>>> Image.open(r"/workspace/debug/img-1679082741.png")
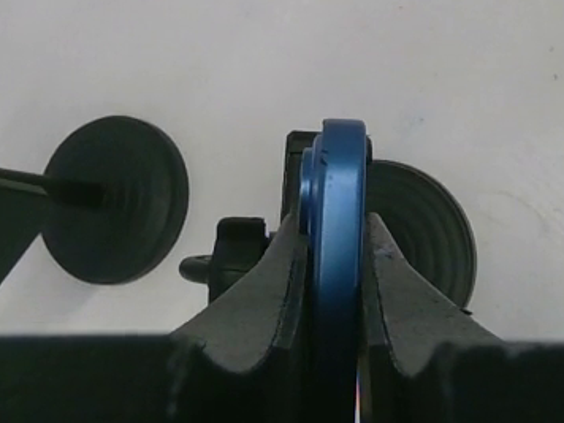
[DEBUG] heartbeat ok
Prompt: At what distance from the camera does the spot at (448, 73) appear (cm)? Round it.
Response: about 35 cm

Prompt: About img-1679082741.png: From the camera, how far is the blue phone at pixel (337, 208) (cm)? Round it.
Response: about 11 cm

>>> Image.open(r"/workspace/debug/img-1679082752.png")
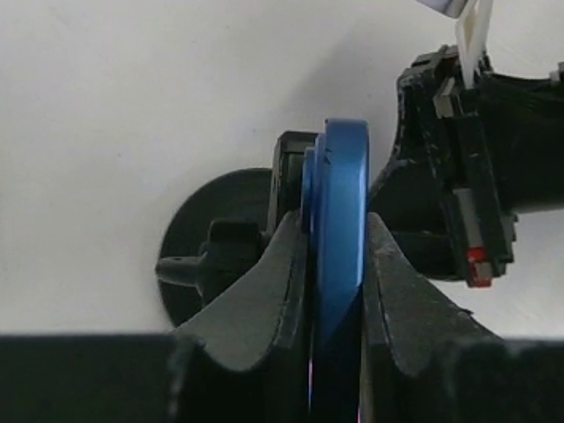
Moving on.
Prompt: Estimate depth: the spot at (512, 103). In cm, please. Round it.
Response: about 24 cm

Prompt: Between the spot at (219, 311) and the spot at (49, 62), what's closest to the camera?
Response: the spot at (219, 311)

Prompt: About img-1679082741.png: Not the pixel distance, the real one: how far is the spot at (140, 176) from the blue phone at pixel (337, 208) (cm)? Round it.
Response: about 31 cm

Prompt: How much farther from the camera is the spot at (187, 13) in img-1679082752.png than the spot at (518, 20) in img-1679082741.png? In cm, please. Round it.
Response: 6 cm

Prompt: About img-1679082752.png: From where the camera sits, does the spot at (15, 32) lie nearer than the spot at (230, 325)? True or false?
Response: false

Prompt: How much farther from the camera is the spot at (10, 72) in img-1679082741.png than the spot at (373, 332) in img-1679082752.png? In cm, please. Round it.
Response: 40 cm

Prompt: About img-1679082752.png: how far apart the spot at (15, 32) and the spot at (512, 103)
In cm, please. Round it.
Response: about 31 cm

